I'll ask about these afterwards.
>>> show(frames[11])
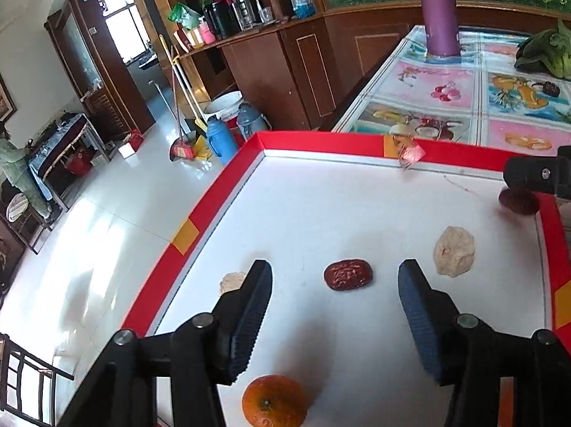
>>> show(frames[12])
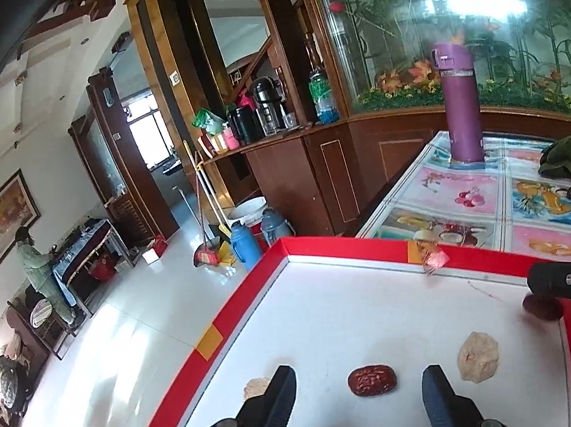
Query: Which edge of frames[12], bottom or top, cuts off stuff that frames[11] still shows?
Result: bottom
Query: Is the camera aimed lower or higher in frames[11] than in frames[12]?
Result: lower
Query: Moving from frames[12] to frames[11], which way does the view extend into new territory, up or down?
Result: down
